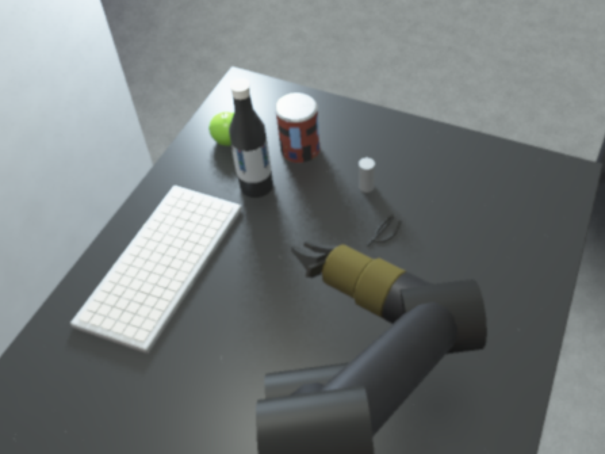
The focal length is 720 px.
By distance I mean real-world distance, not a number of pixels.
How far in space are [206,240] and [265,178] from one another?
15.1 cm

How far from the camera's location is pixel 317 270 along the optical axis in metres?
1.00

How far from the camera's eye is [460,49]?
2.72 m

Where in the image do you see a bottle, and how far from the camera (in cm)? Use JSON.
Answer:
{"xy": [249, 144], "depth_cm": 120.0}

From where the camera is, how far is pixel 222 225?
1.25 meters

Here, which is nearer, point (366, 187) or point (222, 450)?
point (222, 450)

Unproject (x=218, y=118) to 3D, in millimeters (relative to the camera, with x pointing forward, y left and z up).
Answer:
(1352, 151, 198)

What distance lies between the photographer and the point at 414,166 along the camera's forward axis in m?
1.33

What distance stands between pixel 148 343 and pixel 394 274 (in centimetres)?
39.2

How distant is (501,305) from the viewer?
1.12 m

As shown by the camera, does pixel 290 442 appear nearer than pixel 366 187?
Yes

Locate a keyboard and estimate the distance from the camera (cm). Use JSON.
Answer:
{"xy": [157, 270], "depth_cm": 119.3}

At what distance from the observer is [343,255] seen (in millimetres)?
1008

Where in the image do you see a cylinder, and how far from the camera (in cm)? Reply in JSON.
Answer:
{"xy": [367, 175], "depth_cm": 125.8}

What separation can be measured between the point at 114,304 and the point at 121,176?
29.10 inches

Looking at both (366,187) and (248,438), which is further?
(366,187)

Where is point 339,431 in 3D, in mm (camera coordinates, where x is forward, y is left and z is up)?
(657, -33, -185)

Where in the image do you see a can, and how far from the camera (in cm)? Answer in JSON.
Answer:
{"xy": [298, 128], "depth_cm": 127.6}

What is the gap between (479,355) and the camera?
1.07m

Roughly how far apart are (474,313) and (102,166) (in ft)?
3.65

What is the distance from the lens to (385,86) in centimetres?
260.4
